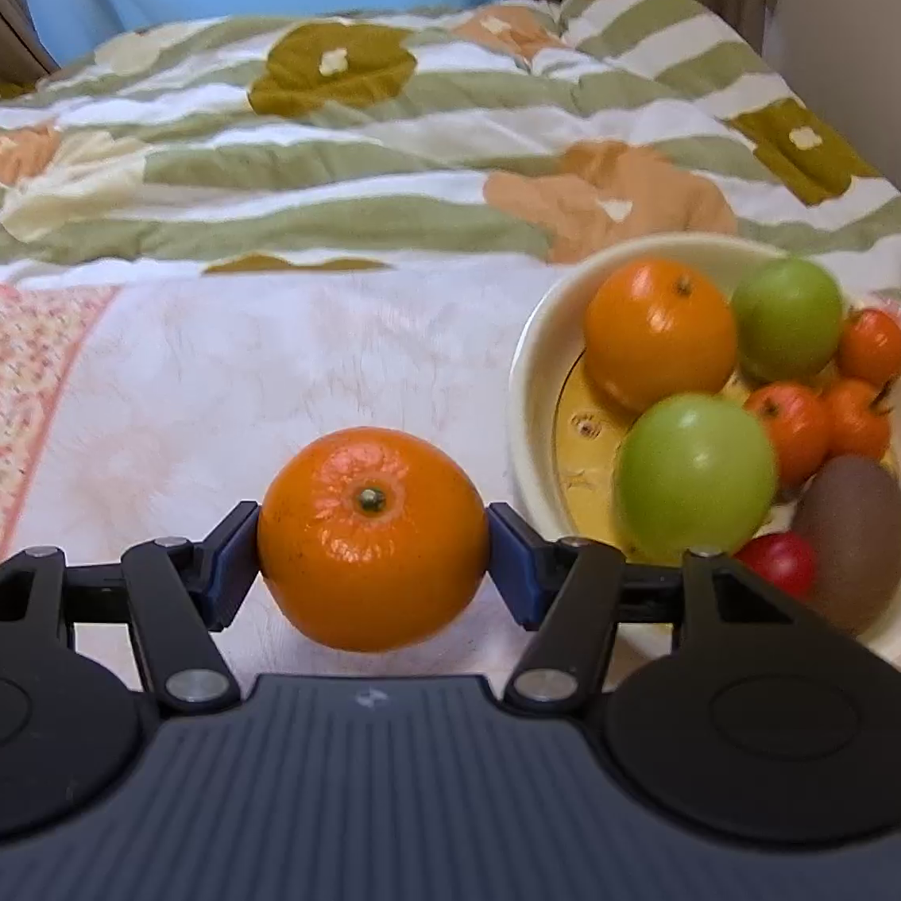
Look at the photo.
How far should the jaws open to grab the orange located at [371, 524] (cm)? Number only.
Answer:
4.8
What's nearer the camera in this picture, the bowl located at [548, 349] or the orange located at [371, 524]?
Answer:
orange
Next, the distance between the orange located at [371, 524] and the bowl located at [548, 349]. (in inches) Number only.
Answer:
5.0
